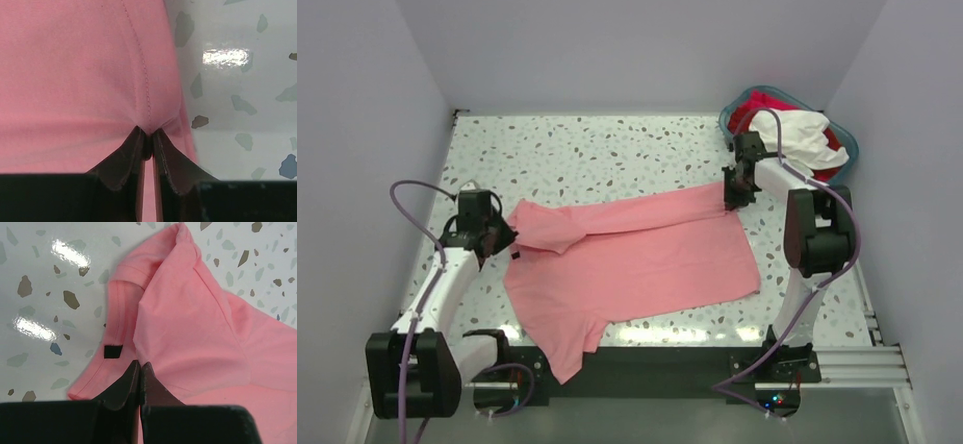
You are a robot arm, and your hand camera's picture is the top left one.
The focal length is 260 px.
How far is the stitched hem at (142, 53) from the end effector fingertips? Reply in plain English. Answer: Distance from the fingertips to the stitched hem at (142, 53): 4.6 cm.
